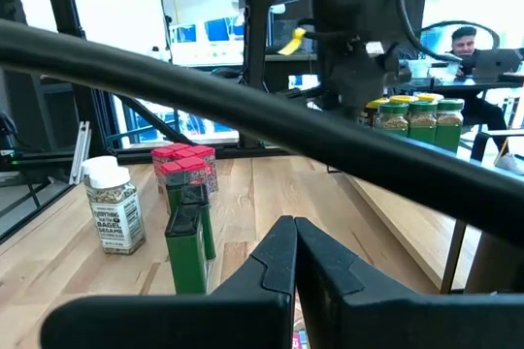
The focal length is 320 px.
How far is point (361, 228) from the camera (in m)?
0.441
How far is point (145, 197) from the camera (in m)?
0.579
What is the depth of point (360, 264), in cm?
7.1
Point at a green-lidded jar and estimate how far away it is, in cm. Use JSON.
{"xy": [449, 119], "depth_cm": 50.3}
